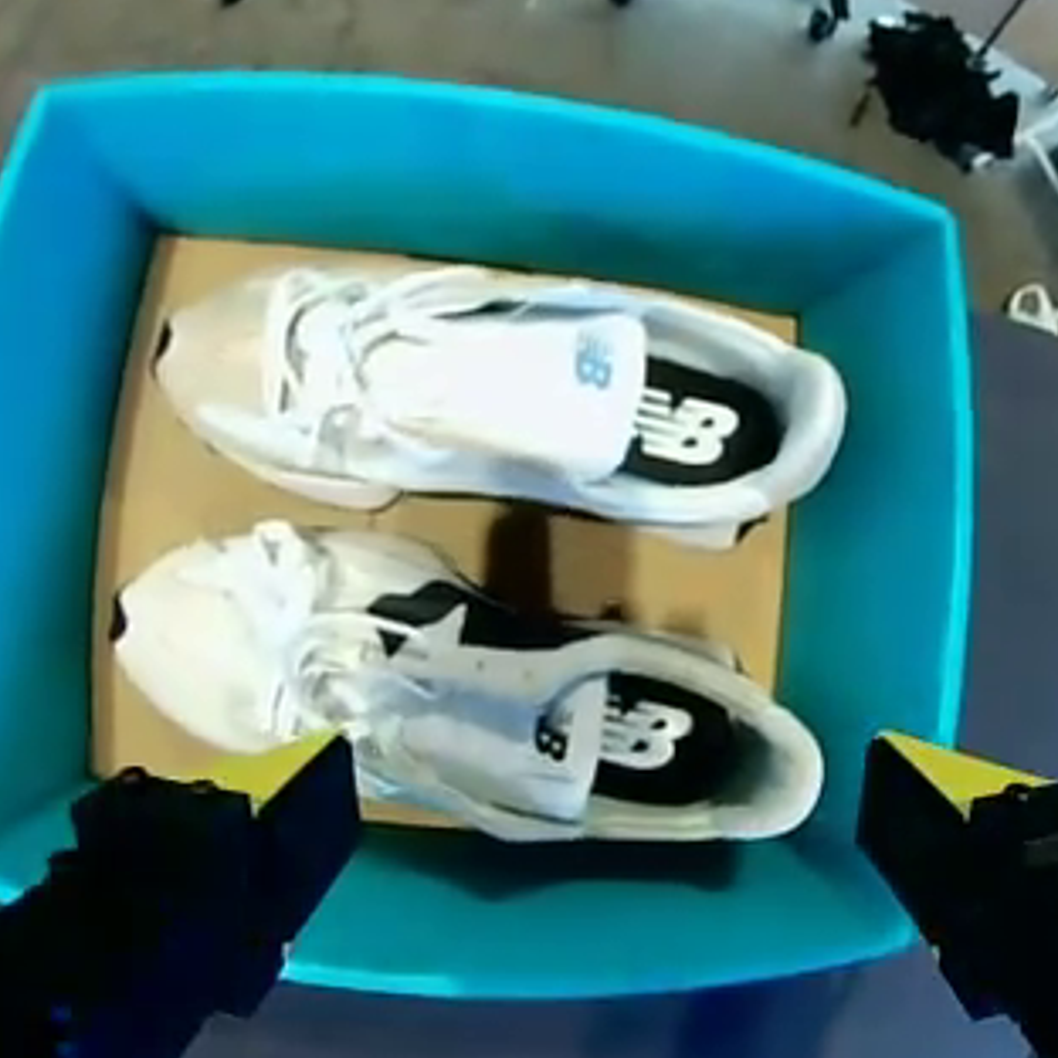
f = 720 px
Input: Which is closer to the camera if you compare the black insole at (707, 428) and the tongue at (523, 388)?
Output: the tongue
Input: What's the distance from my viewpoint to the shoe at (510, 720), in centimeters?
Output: about 23 centimeters
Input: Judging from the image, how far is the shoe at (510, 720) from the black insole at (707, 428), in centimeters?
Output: about 16 centimeters
